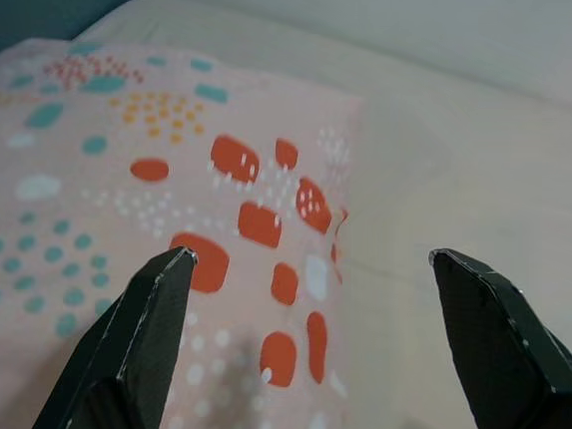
**Which is closest to the camera between the point at (226, 92) and the point at (209, 325)? Format: JSON**
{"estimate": "point at (209, 325)"}

**What is the distance between the camera and the point at (131, 240)? Report lengths in centimeters. Format: JSON**
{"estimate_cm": 19.8}

**Distance of the point at (131, 240) relative to the point at (162, 65)? Report lengths in centimeters. Format: JSON**
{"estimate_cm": 16.6}

**Compare the depth of the point at (293, 247) and the point at (162, 65); which is closer to the camera? Format: JSON**
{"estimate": "point at (293, 247)"}

**Estimate the camera's range to the point at (302, 234). Report lengths in centimeters. Format: JSON**
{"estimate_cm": 25.6}

**Guess how far the point at (112, 360) is from the lens. Report lengths in centimeters. Format: JSON**
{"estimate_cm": 6.9}

